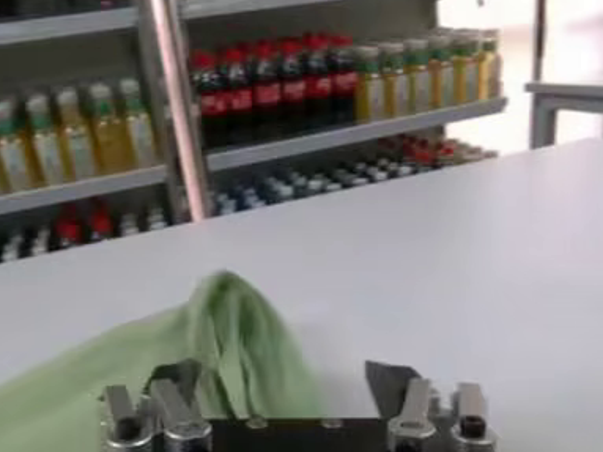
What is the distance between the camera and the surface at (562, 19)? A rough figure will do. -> It's 222 centimeters away.
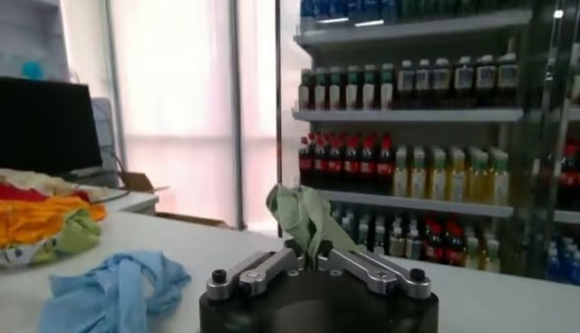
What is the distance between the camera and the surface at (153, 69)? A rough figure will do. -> It's 234 centimeters away.
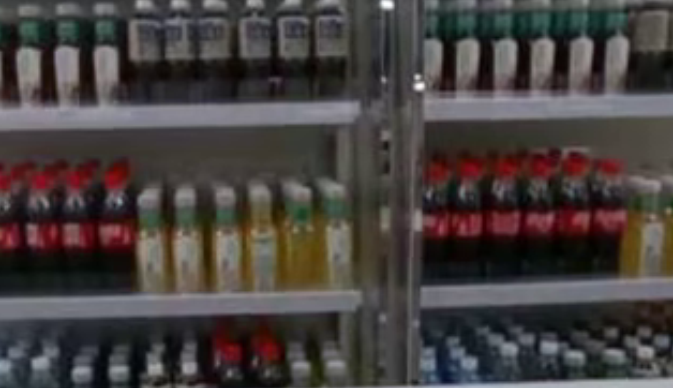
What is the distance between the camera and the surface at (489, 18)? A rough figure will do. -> It's 144 centimeters away.
